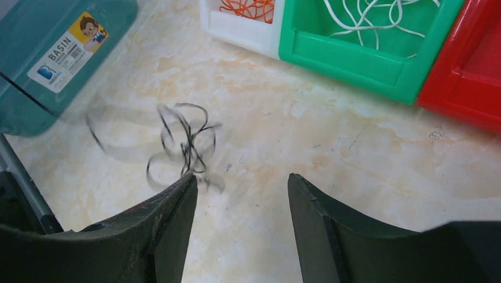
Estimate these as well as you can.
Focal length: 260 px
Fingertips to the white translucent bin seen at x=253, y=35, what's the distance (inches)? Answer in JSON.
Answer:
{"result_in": 6.5}
